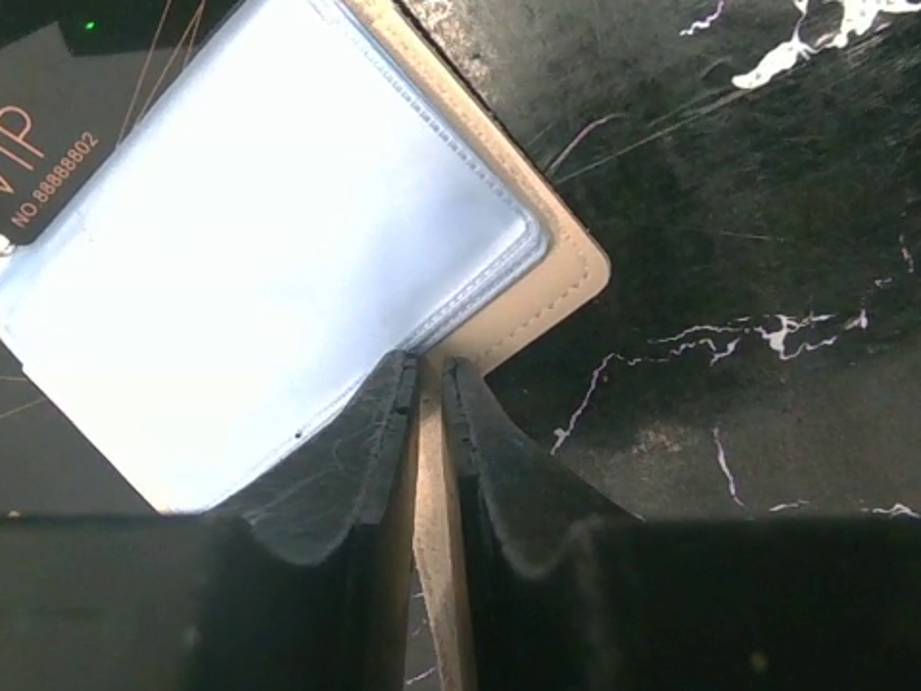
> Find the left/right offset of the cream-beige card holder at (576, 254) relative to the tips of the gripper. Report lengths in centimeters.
2.6 right
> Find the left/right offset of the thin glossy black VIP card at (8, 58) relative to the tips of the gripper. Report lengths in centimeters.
6.9 left
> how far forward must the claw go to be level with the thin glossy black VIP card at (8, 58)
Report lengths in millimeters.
33
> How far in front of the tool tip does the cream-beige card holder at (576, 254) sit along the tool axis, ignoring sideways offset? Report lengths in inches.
0.4
